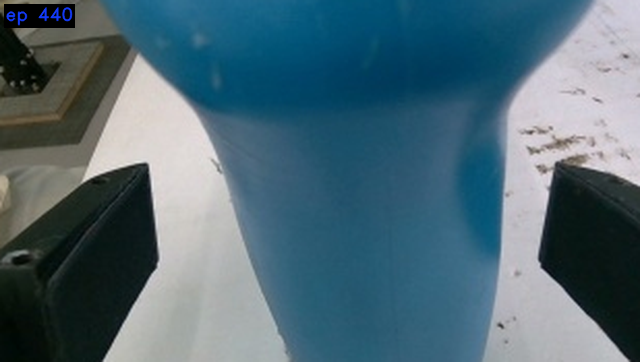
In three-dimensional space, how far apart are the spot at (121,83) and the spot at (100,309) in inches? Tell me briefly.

60.5 in

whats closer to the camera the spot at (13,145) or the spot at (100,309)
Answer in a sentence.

It's the spot at (100,309).

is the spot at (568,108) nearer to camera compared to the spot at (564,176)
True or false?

false

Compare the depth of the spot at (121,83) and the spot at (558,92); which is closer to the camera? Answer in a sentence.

The closer one is the spot at (558,92).

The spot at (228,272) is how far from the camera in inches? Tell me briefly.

Close to 7.3 in.

